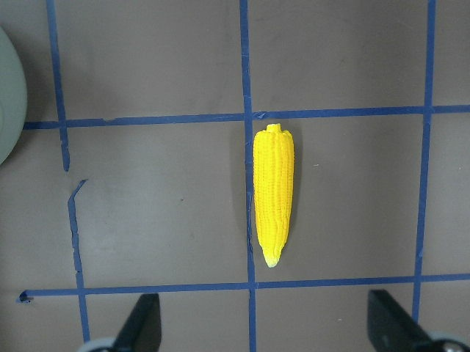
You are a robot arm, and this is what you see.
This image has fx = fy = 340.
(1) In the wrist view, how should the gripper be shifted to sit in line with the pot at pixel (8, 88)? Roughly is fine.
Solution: 29 centimetres to the left, 13 centimetres up
